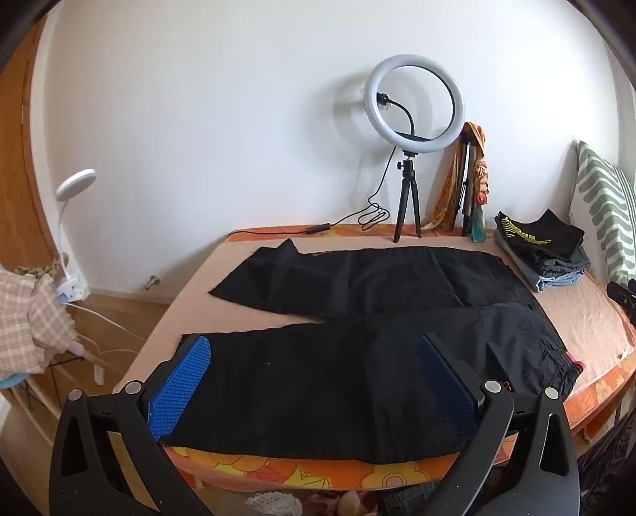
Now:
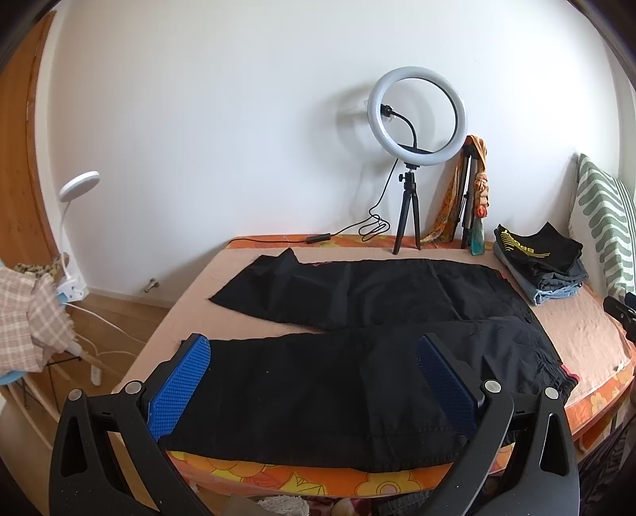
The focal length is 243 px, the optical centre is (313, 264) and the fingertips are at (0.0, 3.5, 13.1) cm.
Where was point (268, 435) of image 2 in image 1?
[270, 429]
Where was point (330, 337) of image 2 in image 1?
[332, 328]
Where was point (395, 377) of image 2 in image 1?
[398, 366]
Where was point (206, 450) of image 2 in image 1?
[208, 445]
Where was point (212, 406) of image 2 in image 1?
[213, 400]
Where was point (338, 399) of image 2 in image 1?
[340, 391]
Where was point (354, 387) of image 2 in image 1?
[357, 378]
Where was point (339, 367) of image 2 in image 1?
[341, 357]
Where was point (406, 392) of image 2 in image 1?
[409, 384]
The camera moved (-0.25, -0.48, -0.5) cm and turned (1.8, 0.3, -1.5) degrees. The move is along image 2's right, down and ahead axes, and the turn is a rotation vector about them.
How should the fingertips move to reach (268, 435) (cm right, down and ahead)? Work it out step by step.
Match in image 1: (270, 429)
Lens distortion: too large to triangulate
Estimated depth ≈ 22.0 cm
Right of the camera ≈ -5.0 cm
Down from the camera ≈ 19.2 cm
Offset = (right, down, depth) − fingertips = (-5.0, 19.2, 22.0) − (0.0, 3.5, 13.1) = (-5.0, 15.7, 8.9) cm
Would closing now pinch that exact spot? no
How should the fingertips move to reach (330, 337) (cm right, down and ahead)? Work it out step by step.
Match in image 1: (332, 328)
Lens distortion: small
With the camera's turn undone = (332, 328) rotated by (-1.8, -0.3, 1.5) degrees = (329, 337)
Disparity in x = 329 − 330 = -1 px, too small to triangulate
Estimated depth ≈ 33.8 cm
Right of the camera ≈ 2.5 cm
Down from the camera ≈ 10.6 cm
Offset = (right, down, depth) − fingertips = (2.5, 10.6, 33.8) − (0.0, 3.5, 13.1) = (2.5, 7.1, 20.7) cm
Would closing now pinch that exact spot? no
